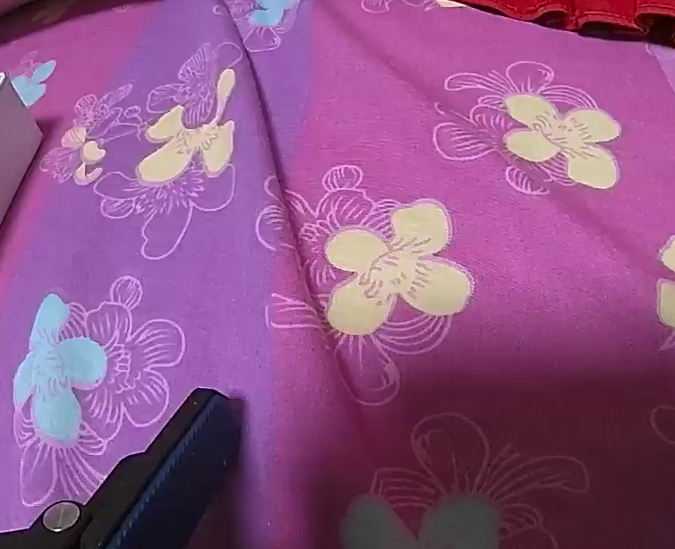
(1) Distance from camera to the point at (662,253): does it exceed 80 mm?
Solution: Yes.
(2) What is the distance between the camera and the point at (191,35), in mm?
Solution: 213 mm.
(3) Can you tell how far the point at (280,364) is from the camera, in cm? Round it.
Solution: 13 cm.
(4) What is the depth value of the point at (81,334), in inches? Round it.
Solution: 6 in.
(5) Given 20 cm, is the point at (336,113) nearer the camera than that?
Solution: Yes.
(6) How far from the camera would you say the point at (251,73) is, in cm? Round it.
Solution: 18 cm.
